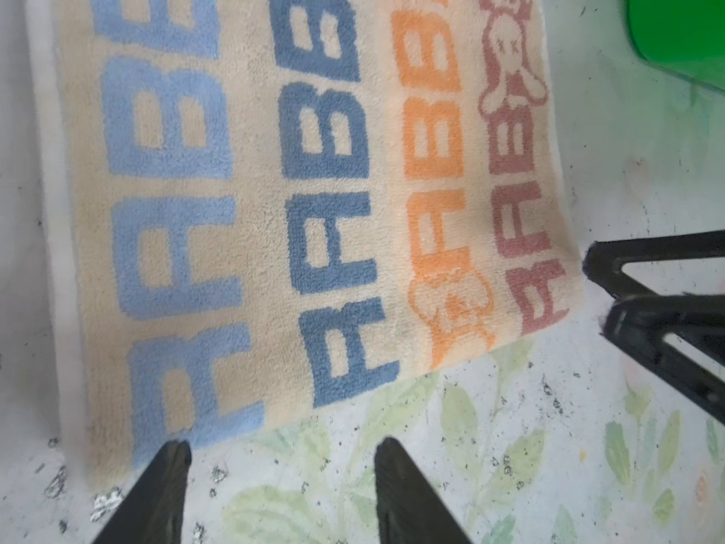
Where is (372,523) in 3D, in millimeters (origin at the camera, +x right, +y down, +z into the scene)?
(2, 103, 191)

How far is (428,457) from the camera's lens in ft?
0.695

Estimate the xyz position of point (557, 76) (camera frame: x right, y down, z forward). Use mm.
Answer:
(119, -117, 275)

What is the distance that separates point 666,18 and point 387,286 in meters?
0.295

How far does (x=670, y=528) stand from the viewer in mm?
389

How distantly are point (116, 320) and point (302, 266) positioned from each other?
0.066 m

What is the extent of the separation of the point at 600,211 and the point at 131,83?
0.308 metres

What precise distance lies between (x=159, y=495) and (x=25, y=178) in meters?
0.091

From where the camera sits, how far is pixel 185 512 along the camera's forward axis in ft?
0.447

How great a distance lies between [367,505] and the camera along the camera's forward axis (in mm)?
188

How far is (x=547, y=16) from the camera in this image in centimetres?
26.7

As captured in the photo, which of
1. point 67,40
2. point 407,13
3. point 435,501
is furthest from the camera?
point 407,13

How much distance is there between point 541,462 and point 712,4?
288 millimetres

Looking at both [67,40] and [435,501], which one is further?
[67,40]

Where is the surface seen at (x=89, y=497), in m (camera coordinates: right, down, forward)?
(-0.085, 0.066, 0.116)

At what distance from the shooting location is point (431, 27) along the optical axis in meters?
0.187

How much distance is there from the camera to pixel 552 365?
0.913ft

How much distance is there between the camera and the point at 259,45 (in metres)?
0.132

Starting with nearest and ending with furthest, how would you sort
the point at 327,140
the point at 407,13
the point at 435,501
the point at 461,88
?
the point at 435,501 < the point at 327,140 < the point at 407,13 < the point at 461,88

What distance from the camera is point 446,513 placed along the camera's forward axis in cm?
7.9

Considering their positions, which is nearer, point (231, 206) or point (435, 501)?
point (435, 501)

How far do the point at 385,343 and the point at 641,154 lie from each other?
292 mm

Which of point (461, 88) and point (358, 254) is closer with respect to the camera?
point (358, 254)
